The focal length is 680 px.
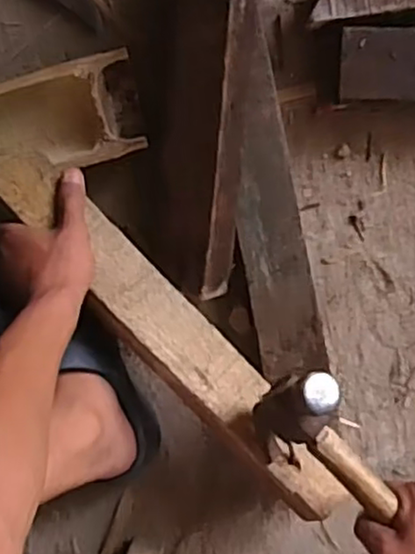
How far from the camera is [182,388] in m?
0.578

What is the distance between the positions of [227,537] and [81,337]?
0.265 m

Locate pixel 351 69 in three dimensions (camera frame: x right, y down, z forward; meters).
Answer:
(0.125, -0.181, 0.606)

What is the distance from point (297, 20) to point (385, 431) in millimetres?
400

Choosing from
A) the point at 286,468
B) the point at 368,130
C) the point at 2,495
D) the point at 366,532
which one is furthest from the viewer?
the point at 368,130

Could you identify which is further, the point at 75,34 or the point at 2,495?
the point at 75,34

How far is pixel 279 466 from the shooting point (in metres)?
0.574

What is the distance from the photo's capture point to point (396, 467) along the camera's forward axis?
0.661 m

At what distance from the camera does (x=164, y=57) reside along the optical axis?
0.622 meters

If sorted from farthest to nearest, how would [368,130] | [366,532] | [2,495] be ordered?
[368,130] > [366,532] > [2,495]

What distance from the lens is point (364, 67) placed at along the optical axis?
0.604m

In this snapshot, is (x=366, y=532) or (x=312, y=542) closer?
(x=366, y=532)

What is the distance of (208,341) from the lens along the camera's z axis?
587mm

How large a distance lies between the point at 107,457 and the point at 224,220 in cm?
23.1

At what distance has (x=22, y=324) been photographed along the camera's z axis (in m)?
0.461

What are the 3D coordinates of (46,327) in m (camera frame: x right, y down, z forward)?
(-0.113, 0.036, 0.470)

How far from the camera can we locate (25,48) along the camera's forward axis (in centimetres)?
68.2

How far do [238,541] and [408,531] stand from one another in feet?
0.781

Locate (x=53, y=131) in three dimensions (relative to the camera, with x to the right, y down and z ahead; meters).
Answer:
(-0.152, -0.143, 0.664)

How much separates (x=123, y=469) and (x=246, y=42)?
0.388 m

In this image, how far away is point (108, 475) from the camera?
595 millimetres

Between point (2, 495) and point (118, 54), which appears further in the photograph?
point (118, 54)

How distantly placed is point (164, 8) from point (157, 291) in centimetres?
25.9
